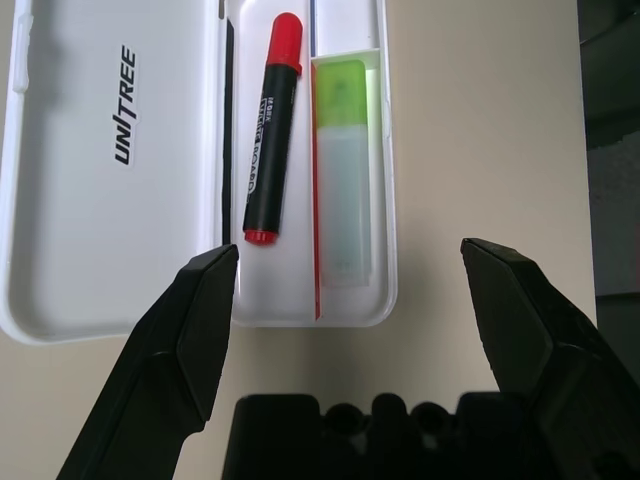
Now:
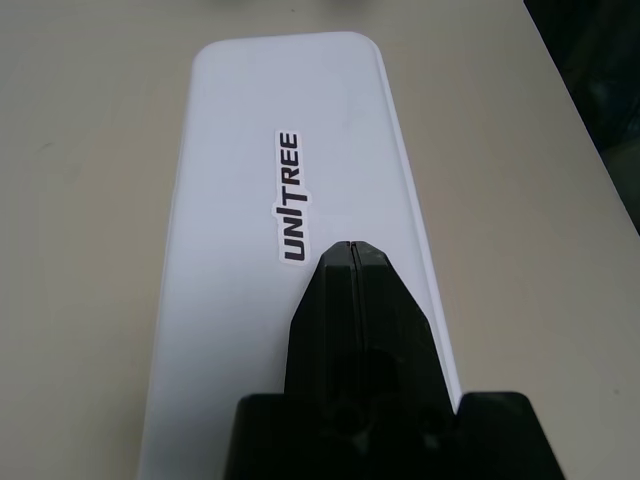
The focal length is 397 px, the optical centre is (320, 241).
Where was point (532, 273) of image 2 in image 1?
[474, 179]
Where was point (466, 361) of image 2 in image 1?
[409, 241]
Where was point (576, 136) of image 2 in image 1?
[554, 47]
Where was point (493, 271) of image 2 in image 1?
[443, 177]
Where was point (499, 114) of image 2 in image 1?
[485, 27]
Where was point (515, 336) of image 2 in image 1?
[448, 225]
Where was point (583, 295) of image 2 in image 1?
[509, 196]
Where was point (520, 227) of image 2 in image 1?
[475, 140]
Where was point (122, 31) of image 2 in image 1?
out of view
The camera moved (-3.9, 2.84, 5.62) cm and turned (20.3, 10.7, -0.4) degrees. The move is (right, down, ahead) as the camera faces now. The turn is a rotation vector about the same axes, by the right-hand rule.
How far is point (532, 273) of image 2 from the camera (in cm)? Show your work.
Match in image 1: (474, 179)
Lens distortion: small
Without the rotation = (474, 179) rotated by (-20.3, -10.7, 0.4) degrees = (394, 322)
Shift in x = 394 - 532 = -138 px
Pixels from centre = 394 - 320 = 74 px
Depth = (focal length · move right - pixels from centre · move ahead) / shift = (397 · (-3.9) - 74 · 5.62) / (-138) = (-1548.3 - 415.88) / (-138) = -1964.18 / (-138) = 14.2 cm
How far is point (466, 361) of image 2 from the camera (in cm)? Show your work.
Match in image 1: (409, 241)
Lens distortion: small
Without the rotation = (409, 241) rotated by (-20.3, -10.7, 0.4) degrees = (335, 387)
Shift in x = 335 - 466 = -131 px
Pixels from centre = 335 - 320 = 15 px
Depth = (focal length · move right - pixels from centre · move ahead) / shift = (397 · (-3.9) - 15 · 5.62) / (-131) = (-1548.3 - 84.3) / (-131) = -1632.6 / (-131) = 12.5 cm
